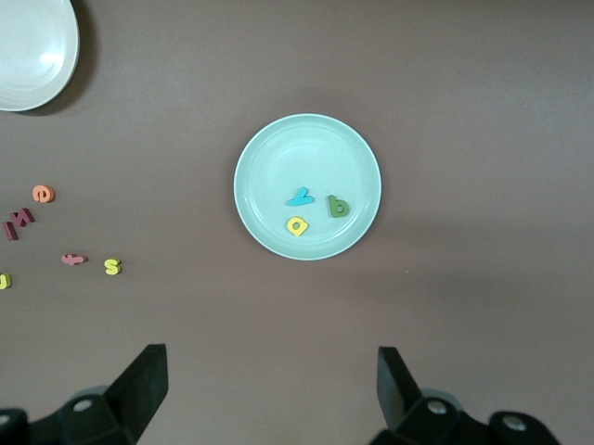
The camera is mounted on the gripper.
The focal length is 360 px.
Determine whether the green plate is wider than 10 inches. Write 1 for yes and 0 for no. 0
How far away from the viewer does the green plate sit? 19.4 inches.
